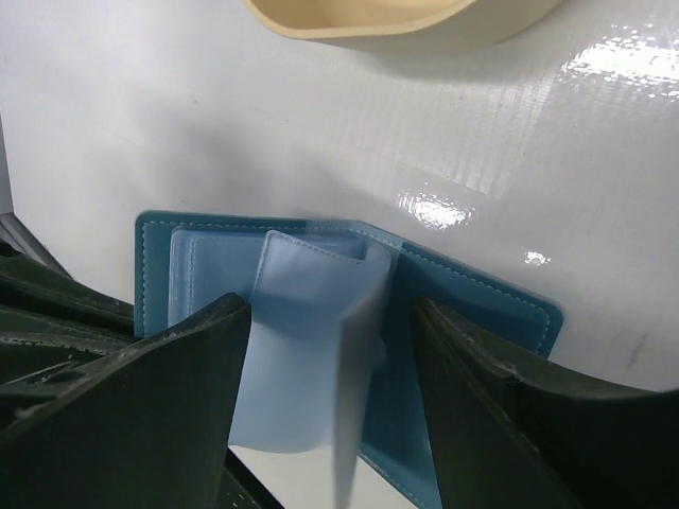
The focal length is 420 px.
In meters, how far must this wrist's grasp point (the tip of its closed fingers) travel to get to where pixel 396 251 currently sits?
0.03

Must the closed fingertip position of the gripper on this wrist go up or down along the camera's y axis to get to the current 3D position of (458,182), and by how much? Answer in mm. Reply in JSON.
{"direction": "up", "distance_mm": 42}

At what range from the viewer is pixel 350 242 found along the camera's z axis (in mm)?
141

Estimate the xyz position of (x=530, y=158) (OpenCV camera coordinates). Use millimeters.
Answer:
(56, -28, 121)

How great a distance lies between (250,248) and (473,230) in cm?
7.3

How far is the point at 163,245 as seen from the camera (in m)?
0.13

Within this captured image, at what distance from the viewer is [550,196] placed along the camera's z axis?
4.72 inches

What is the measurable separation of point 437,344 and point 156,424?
7.2 centimetres

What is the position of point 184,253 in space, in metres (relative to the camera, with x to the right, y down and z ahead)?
(-0.050, 0.000, 0.132)

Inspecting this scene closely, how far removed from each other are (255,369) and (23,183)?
39.2 centimetres

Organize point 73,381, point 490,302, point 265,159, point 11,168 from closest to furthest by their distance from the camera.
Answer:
point 73,381 → point 490,302 → point 265,159 → point 11,168

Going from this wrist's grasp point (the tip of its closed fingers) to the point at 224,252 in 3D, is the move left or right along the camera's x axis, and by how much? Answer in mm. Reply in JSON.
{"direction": "left", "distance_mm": 35}

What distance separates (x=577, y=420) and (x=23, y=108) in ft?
1.49

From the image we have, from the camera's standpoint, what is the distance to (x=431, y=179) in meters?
0.14

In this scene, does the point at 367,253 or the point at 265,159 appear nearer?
the point at 367,253

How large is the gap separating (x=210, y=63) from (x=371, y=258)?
0.13 meters

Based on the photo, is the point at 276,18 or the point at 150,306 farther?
the point at 150,306

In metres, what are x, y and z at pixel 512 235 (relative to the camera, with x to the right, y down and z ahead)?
(0.054, -0.006, 0.129)

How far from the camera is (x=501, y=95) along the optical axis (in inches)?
4.79

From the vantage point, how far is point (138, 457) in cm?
6.6

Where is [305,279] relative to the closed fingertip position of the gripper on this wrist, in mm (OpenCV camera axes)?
(-9, -11, -19)

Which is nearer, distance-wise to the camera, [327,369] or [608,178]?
[608,178]

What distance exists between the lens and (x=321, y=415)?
0.471 feet

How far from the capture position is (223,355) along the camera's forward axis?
114 mm

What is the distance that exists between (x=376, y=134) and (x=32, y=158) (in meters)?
0.36

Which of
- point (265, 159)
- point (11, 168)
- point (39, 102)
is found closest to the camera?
point (265, 159)

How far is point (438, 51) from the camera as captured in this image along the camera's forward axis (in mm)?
125
